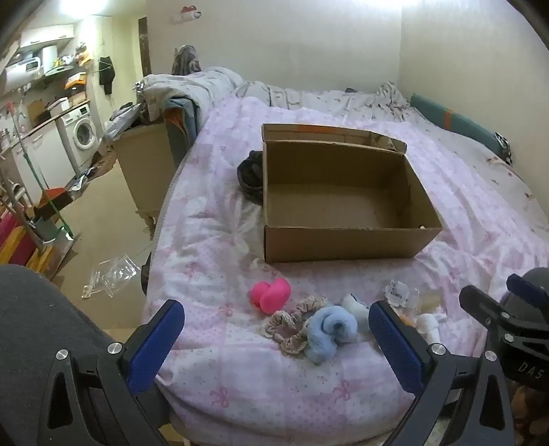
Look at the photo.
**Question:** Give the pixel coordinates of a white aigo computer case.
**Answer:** no white aigo computer case visible

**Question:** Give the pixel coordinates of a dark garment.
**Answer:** (250,171)

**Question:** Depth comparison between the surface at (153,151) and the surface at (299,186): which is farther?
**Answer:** surface at (153,151)

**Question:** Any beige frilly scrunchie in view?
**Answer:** yes

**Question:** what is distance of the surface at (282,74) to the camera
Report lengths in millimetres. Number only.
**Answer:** 1472

